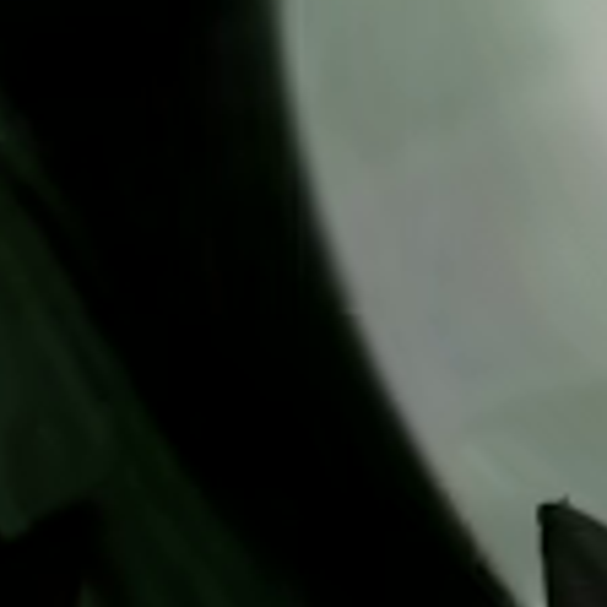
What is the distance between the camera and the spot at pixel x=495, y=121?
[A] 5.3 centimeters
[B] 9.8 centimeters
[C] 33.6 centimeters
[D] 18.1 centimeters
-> D
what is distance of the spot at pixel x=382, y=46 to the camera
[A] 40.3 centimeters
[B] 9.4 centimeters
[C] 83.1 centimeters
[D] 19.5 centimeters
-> D
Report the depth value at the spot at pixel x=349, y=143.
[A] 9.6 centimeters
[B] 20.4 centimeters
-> B
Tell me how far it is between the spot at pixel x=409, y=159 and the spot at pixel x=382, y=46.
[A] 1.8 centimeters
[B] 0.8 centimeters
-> A
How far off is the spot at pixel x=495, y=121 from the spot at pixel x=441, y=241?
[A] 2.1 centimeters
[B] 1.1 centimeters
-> A
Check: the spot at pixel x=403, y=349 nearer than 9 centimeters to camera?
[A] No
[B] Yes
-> A
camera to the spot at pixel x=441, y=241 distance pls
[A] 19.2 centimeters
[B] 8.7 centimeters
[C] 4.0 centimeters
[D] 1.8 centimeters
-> A
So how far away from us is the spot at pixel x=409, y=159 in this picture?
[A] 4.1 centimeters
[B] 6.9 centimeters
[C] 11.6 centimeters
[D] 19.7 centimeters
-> D
